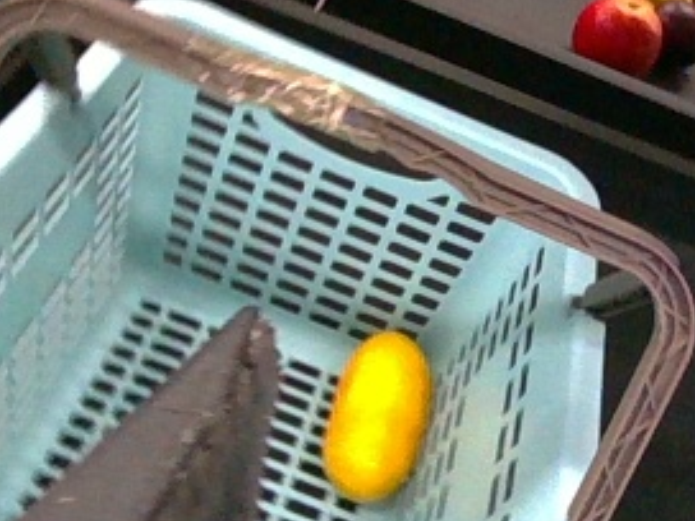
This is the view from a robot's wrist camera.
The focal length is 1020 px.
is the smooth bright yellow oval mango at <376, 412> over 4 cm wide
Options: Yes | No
Yes
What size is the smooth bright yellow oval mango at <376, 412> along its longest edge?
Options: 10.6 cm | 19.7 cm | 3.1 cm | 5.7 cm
10.6 cm
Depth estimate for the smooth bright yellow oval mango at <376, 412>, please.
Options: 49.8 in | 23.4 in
23.4 in
